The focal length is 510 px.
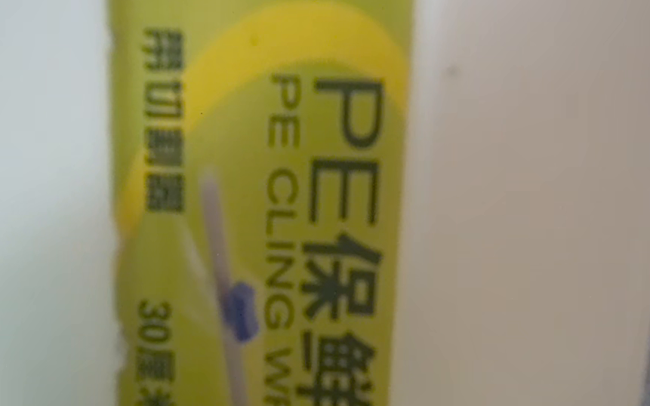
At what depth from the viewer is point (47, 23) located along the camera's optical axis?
5.2 cm

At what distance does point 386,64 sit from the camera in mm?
51

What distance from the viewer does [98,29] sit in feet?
0.171

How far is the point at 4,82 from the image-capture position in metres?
0.052

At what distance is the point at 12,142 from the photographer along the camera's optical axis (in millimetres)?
53

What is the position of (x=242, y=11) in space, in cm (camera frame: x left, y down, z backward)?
(0.8, -1.7, -5.2)

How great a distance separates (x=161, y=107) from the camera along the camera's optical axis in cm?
5.3

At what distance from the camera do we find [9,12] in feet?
0.171

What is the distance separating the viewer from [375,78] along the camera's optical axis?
0.169 feet

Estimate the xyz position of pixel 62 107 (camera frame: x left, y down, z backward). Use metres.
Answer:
(0.027, -0.009, -0.053)

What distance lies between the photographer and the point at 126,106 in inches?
2.07
